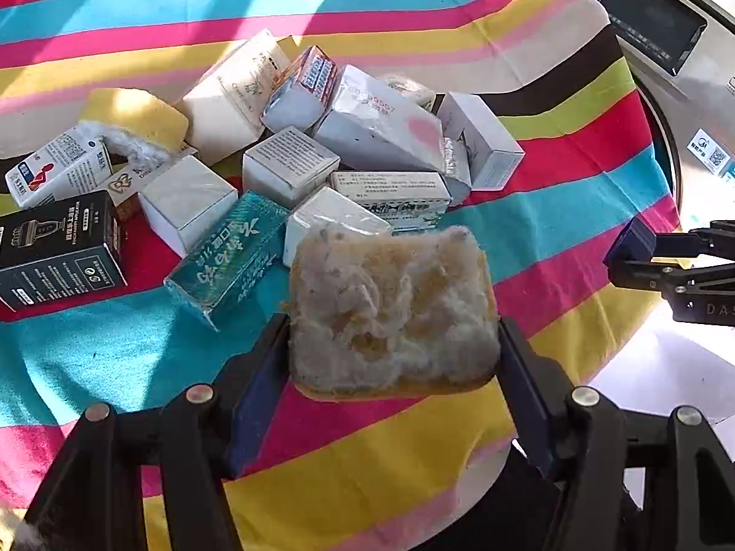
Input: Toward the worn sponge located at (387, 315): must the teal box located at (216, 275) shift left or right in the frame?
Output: right
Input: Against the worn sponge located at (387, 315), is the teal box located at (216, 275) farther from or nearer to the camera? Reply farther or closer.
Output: farther
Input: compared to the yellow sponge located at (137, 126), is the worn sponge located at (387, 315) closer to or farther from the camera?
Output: closer
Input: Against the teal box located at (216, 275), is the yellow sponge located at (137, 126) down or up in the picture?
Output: up
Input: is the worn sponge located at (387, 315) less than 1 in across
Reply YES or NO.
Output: NO
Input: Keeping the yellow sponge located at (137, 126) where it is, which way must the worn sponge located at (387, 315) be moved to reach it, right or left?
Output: left
